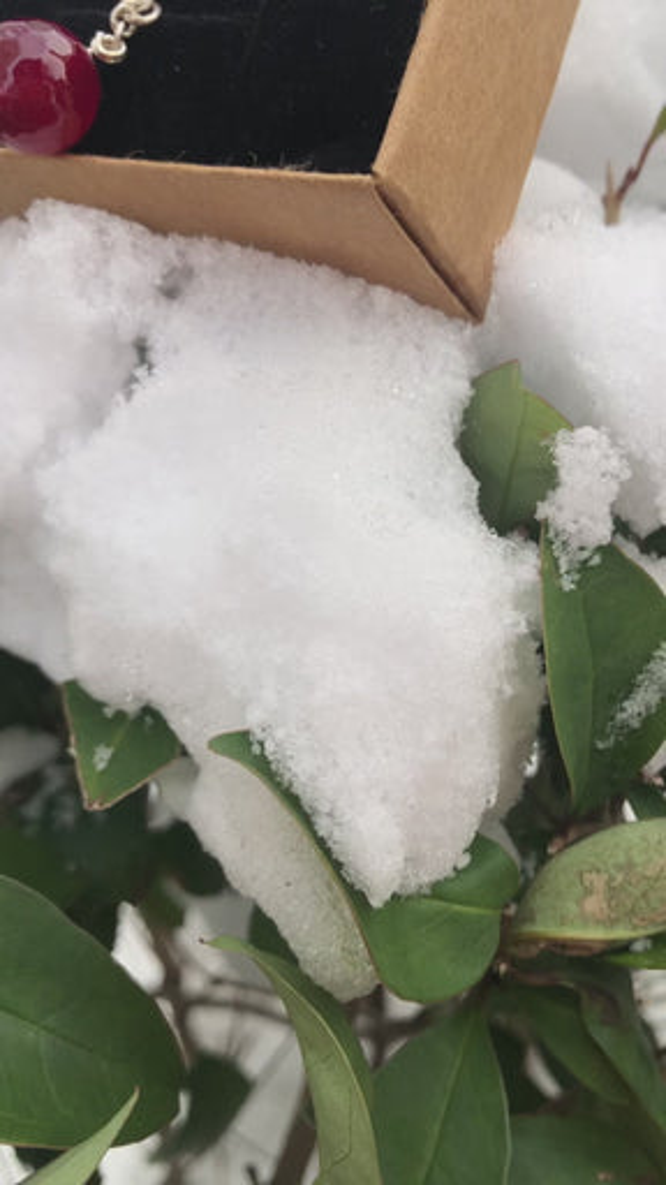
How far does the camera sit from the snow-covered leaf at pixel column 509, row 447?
30.7 cm

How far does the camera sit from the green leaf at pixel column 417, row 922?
29.0 cm

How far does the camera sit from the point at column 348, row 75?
30.1 cm

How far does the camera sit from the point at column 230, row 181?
28.5 cm

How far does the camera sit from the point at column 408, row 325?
31.6 cm

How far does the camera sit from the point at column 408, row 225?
28.3 cm

